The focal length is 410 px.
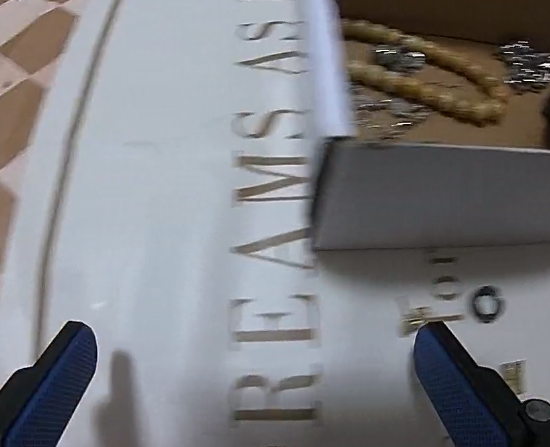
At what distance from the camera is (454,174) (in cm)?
9.0

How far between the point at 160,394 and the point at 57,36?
0.642 ft

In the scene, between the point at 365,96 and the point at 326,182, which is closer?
the point at 326,182

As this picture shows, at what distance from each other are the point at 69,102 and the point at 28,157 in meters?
0.033

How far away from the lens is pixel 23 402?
6.9cm

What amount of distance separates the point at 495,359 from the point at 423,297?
38mm

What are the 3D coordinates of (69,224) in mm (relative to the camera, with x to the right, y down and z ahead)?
(-81, 1, 147)

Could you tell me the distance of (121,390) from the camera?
0.124m

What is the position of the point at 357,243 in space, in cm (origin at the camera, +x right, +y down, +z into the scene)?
(2.8, 0.7, 13.7)

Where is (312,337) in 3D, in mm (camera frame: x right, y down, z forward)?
(13, 38, 133)

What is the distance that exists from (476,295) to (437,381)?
5.4cm

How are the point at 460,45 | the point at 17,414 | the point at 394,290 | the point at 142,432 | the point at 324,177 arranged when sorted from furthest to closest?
1. the point at 460,45
2. the point at 394,290
3. the point at 142,432
4. the point at 324,177
5. the point at 17,414

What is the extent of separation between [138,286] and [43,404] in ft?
0.220

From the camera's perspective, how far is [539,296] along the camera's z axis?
0.451ft

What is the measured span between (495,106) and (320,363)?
0.137 metres

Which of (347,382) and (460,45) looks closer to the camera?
(347,382)

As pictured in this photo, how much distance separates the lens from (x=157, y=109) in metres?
0.168

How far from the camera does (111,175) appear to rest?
155 mm

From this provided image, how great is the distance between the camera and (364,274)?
0.141m

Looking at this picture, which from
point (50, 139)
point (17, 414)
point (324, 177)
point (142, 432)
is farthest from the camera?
point (50, 139)

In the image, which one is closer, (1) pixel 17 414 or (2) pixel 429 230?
(1) pixel 17 414

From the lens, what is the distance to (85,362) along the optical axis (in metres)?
0.102

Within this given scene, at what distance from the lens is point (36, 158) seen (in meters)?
0.159
